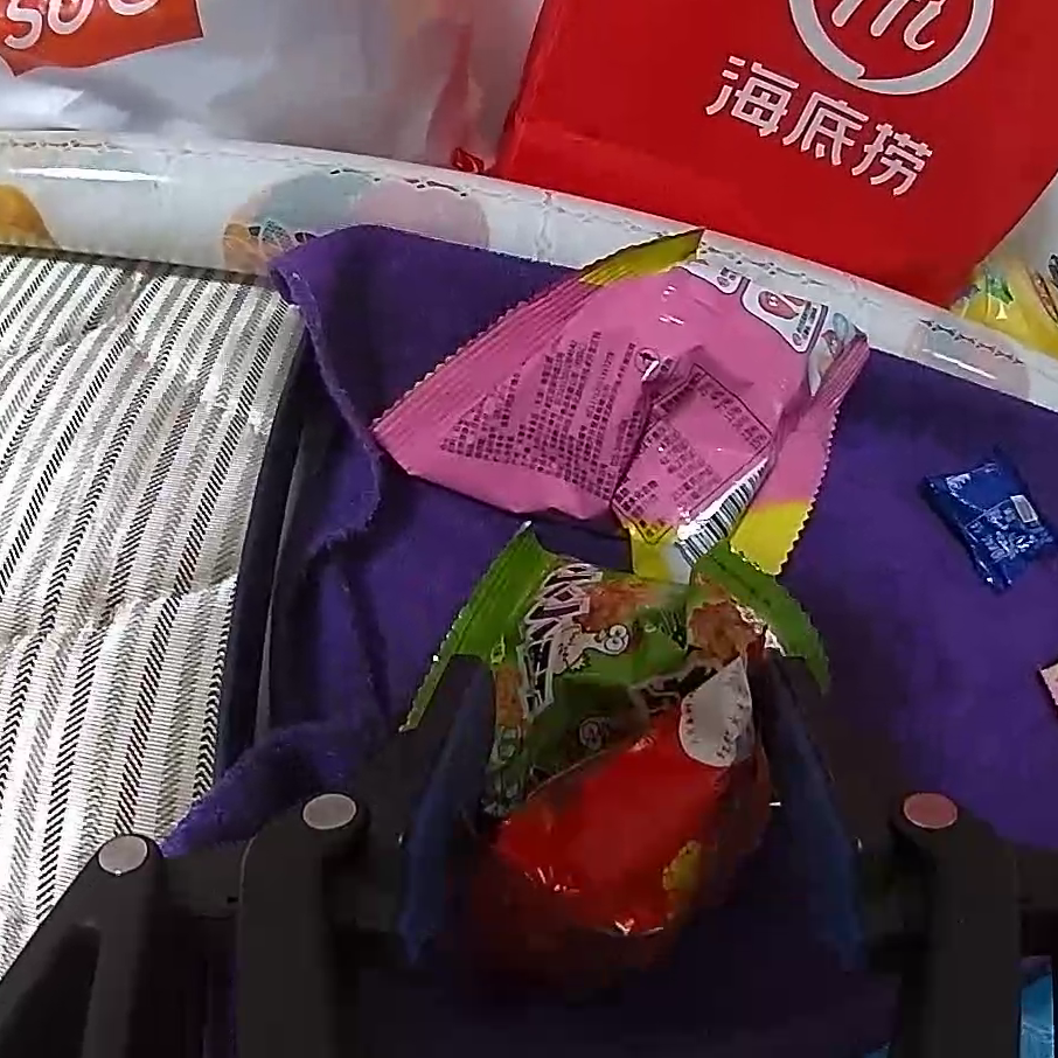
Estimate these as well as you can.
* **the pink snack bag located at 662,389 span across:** 0.093 m
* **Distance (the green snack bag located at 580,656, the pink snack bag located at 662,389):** 0.066 m
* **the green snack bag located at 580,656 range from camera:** 0.118 m
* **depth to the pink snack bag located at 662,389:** 0.158 m
